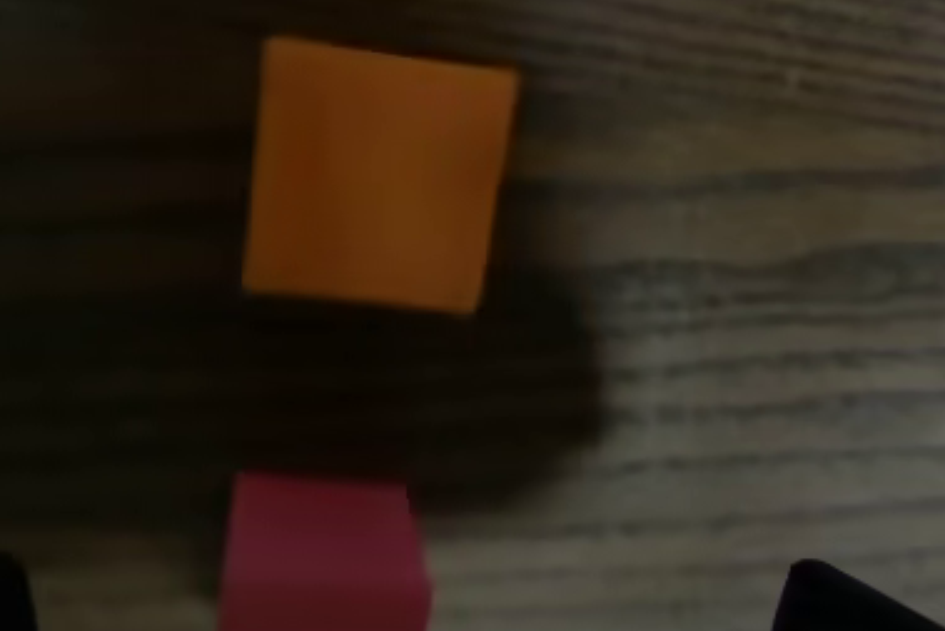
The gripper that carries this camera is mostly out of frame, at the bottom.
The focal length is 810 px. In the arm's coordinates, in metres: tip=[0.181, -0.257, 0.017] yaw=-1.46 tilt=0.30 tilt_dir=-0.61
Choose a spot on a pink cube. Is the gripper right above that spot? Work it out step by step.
Pink cube: at (320, 607)
Spot straight below the gripper: (395, 610)
Offset right in the picture ≈ -0.010 m
Offset up in the picture ≈ 0.003 m
Picture right, in the arm's axes = (cos(yaw), sin(yaw)) = (cos(-1.46), sin(-1.46)) = (0.111, -0.994)
Picture up, in the arm's axes = (-sin(yaw), cos(yaw)) = (0.994, 0.111)
Move = offset right × picture right + offset up × picture up = -0.010 × (0.111, -0.994) + 0.003 × (0.994, 0.111) = (0.002, 0.010) m
Target = tip + move = (0.181, -0.257) + (0.002, 0.010) = (0.183, -0.247) m
Length of the move = √(0.002² + 0.010²) = 0.010 m
Lined up (within 0.02 m)? 0.010 < 0.02, so yes
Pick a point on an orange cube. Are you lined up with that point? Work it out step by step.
Orange cube: at (372, 175)
Spot straight below the gripper: (395, 610)
Offset right in the picture ≈ -0.002 m
Offset up in the picture ≈ 0.052 m
Picture right, in the arm's axes = (cos(yaw), sin(yaw)) = (cos(-1.46), sin(-1.46)) = (0.111, -0.994)
Picture up, in the arm's axes = (-sin(yaw), cos(yaw)) = (0.994, 0.111)
Move = offset right × picture right + offset up × picture up = -0.002 × (0.111, -0.994) + 0.052 × (0.994, 0.111) = (0.051, 0.008) m
Target = tip + move = (0.181, -0.257) + (0.051, 0.008) = (0.232, -0.249) m
Length of the move = √(0.051² + 0.008²) = 0.052 m
Lined up (within 0.02 m)? 0.052 ≥ 0.02, so no
